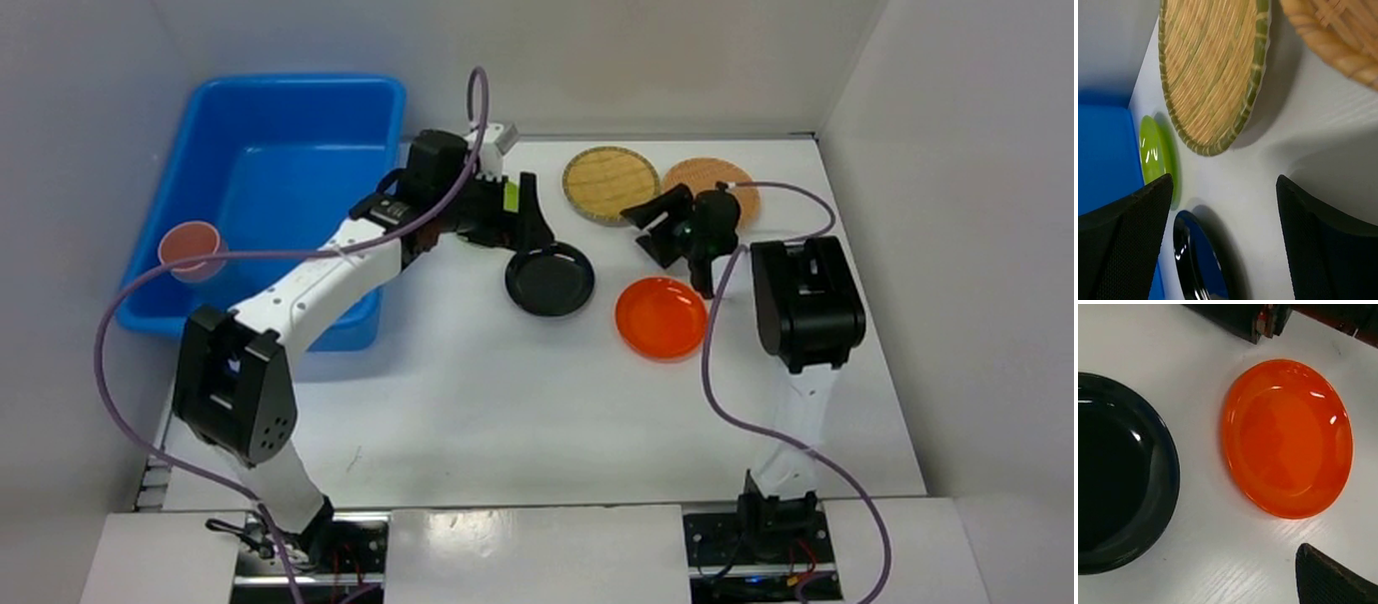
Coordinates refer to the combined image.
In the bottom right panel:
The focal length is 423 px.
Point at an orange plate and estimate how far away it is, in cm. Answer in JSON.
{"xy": [1287, 437], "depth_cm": 40.7}
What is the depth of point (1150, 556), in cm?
34.6
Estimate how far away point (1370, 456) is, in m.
0.458
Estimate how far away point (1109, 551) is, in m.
0.317
